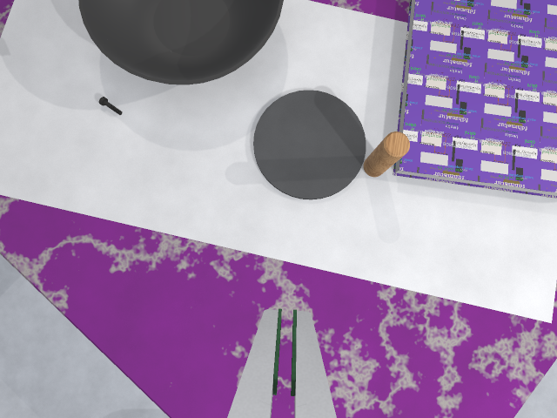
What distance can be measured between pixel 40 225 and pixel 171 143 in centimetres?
13.1

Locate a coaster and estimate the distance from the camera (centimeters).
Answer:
[309,144], 35.4 centimeters

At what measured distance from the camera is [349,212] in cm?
35.0

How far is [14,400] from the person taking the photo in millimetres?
966

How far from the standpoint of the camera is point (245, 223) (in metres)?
0.346

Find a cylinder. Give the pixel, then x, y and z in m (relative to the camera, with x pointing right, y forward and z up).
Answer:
[386,153], at (0.080, 0.294, 0.041)

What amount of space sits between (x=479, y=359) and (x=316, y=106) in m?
0.258

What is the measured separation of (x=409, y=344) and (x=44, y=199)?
1.099 ft

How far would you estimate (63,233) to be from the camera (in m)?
0.341

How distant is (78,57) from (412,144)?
0.311 metres

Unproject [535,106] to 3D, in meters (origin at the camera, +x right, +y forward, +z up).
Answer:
(0.226, 0.351, 0.090)

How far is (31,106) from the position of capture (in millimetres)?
357

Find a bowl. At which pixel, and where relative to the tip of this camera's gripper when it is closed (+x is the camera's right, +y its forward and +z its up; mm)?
(180, 36), offset (-93, 225, 197)

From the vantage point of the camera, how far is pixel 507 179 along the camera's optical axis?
340 millimetres

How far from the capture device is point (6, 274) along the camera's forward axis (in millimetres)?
1010

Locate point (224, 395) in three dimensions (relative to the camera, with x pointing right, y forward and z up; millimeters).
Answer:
(-44, 325, -152)

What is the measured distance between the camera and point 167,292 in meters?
0.336

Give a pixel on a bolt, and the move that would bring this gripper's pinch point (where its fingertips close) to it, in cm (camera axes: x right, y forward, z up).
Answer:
(105, 102), offset (-15.6, 21.1, 13.3)

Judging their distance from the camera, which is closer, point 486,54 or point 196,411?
point 196,411

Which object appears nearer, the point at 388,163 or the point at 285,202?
the point at 388,163

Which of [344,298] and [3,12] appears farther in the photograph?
[3,12]

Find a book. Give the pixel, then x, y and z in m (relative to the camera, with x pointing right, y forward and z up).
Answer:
(481, 94), at (0.179, 0.351, 0.101)
